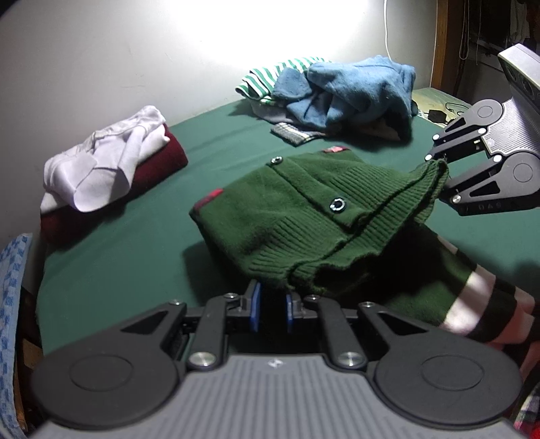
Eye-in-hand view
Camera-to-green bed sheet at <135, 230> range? Roughly 297 millimeters.
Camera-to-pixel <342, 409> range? Roughly 43 millimeters.
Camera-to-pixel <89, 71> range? Roughly 336 millimeters.
